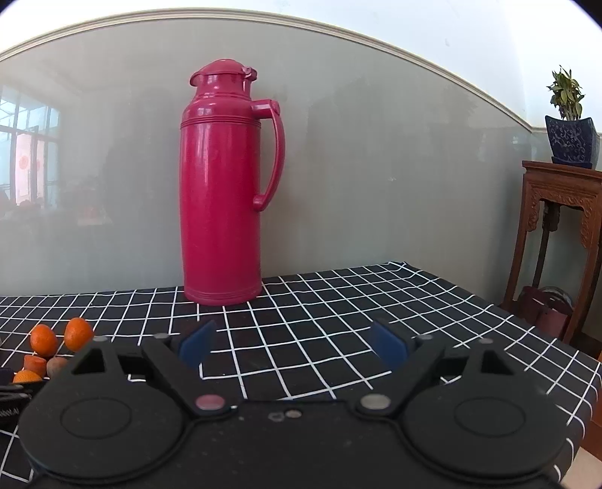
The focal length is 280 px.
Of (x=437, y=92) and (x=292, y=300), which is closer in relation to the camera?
(x=292, y=300)

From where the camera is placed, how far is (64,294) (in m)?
0.39

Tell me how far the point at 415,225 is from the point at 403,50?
47.2 cm

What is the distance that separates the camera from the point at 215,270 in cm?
40.7

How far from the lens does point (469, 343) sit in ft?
0.98

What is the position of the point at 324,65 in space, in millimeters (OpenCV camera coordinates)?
(64, -405, 495)

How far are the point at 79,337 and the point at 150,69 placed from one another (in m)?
0.47

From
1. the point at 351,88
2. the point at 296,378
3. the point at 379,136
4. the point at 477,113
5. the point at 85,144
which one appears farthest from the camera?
the point at 477,113

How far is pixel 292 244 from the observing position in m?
0.57

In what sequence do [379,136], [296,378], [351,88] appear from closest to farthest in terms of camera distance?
[296,378] < [351,88] < [379,136]

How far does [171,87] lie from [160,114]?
0.06 metres

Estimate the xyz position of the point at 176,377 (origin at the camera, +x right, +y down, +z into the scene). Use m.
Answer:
(-0.031, 0.032, 0.064)

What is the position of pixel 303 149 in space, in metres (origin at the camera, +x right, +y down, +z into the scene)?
(0.019, -0.211, 0.528)

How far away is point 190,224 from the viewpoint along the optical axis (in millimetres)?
402

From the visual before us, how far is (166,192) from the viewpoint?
45.9cm

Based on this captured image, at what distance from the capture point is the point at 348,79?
52.1 centimetres

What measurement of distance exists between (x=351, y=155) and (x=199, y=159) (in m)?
0.33

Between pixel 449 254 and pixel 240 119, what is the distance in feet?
2.27

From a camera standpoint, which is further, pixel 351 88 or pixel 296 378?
pixel 351 88

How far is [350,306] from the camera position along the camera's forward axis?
1.392 ft

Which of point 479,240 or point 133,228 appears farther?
point 479,240

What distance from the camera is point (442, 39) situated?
59.0 cm

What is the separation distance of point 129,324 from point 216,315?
0.13m
